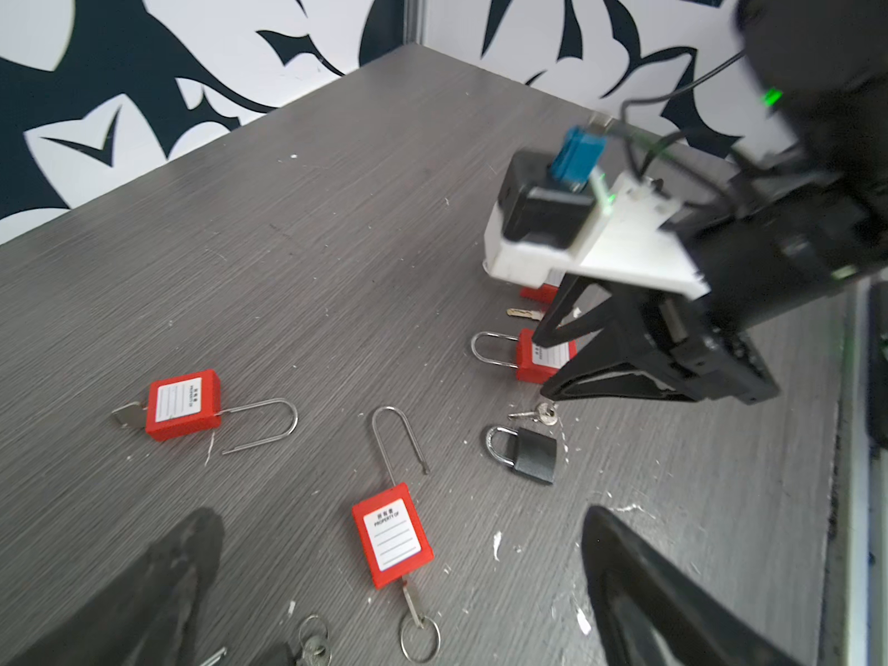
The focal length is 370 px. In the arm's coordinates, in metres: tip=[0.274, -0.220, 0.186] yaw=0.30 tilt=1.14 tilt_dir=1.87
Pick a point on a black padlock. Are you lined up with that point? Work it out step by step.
Black padlock: pixel (532, 463)
Going straight down, the gripper lands at: (391, 593)
Gap right in the picture ~ 0.102 m
Gap up in the picture ~ 0.071 m
Picture right, in the arm's axes = (cos(yaw), sin(yaw)) = (cos(0.30), sin(0.30)) = (0.955, 0.296)
Picture up, in the arm's axes = (-sin(yaw), cos(yaw)) = (-0.296, 0.955)
Move = gap right * picture right + gap up * picture up = 0.102 * (0.955, 0.296) + 0.071 * (-0.296, 0.955) = (0.076, 0.098) m
New position = tip + move = (0.274, -0.220) + (0.076, 0.098) = (0.350, -0.122) m
Distance to move = sqrt(0.076**2 + 0.098**2) = 0.124 m
Lined up (within 0.02 m)? 0.124 >= 0.02, so no
